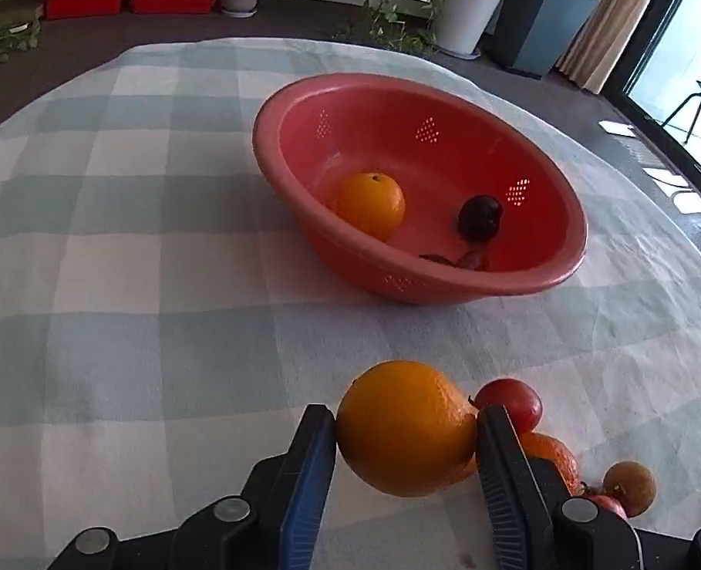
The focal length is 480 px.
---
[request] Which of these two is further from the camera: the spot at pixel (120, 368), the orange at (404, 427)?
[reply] The spot at pixel (120, 368) is farther.
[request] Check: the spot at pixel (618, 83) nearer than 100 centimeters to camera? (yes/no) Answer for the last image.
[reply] no
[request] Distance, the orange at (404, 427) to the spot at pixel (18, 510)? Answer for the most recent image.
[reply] Best guess: 15.3 centimeters.
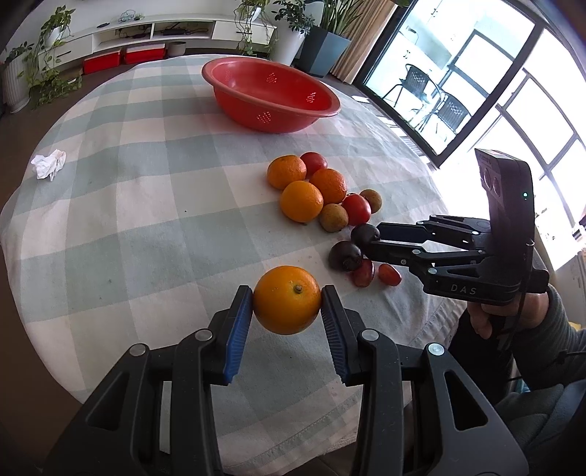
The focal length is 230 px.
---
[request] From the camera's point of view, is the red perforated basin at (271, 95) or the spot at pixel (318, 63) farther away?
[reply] The spot at pixel (318, 63) is deeper.
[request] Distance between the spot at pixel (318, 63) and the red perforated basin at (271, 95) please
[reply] approx 211.7 centimeters
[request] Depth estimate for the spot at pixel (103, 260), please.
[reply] 12.8 centimeters from the camera.
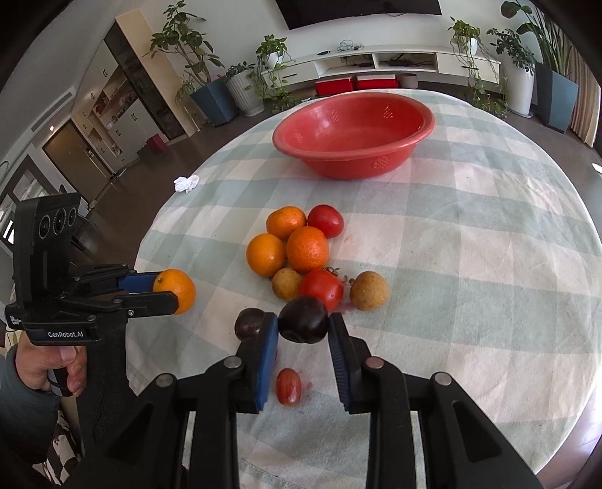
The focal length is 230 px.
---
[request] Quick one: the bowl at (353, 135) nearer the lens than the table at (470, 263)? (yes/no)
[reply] no
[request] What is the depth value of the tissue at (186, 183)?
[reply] Looks like 35.9 centimeters.
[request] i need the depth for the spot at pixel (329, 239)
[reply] It's roughly 21.3 centimeters from the lens.
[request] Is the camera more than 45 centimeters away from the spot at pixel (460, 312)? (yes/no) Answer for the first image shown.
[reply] no
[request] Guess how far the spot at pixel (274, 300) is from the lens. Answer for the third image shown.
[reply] Depth: 19.7 centimeters.
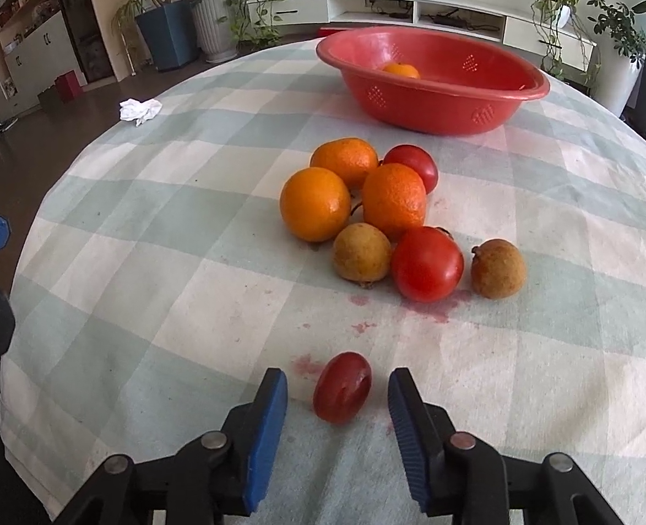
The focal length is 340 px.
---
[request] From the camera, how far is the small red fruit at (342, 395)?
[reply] 11.3 centimeters.
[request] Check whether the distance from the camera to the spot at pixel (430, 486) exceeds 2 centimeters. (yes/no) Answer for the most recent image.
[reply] yes
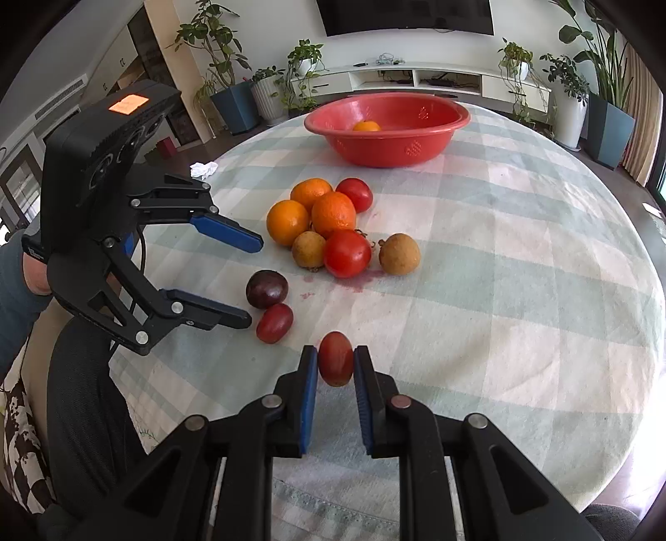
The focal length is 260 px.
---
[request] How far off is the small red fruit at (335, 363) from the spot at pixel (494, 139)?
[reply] Roughly 38.0 centimeters.
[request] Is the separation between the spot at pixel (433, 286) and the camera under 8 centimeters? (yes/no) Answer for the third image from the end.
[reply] no
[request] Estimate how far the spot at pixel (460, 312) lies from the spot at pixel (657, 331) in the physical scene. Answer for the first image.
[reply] Estimated: 16.5 centimeters.
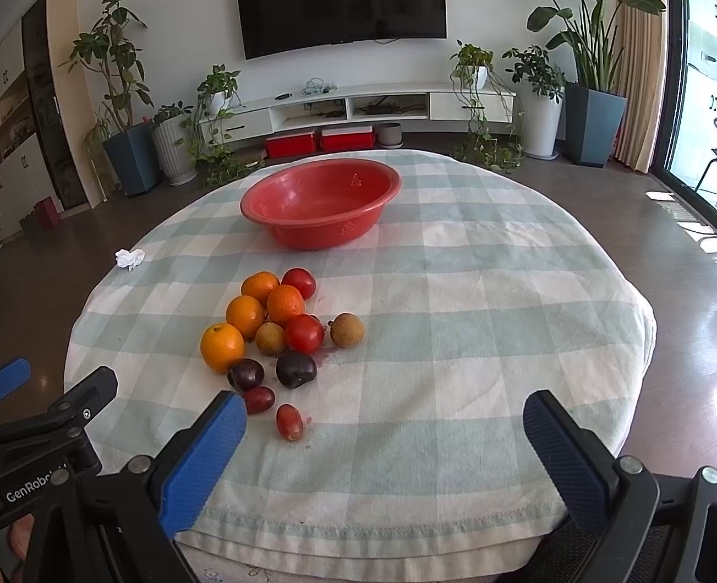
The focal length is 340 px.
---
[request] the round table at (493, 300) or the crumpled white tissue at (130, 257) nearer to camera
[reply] The round table, by the look of it.
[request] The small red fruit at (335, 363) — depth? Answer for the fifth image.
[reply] Around 11.7 centimeters.
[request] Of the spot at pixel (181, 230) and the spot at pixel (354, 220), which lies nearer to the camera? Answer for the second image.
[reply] The spot at pixel (181, 230), it seems.
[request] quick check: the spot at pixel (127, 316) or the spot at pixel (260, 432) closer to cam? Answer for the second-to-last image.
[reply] The spot at pixel (260, 432) is nearer.
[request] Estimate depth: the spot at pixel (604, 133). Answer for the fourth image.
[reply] It's roughly 26.2 centimeters from the lens.
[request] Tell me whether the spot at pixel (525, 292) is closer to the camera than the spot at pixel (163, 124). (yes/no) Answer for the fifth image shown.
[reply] yes
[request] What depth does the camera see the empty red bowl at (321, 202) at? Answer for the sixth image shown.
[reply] Maybe 47.4 centimeters.
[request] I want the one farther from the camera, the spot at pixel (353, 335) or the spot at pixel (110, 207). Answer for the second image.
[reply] The spot at pixel (110, 207) is farther.
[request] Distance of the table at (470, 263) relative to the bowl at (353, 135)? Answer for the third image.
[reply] I'd say 24.4 centimeters.
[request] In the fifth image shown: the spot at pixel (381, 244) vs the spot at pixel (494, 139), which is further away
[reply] The spot at pixel (494, 139) is deeper.
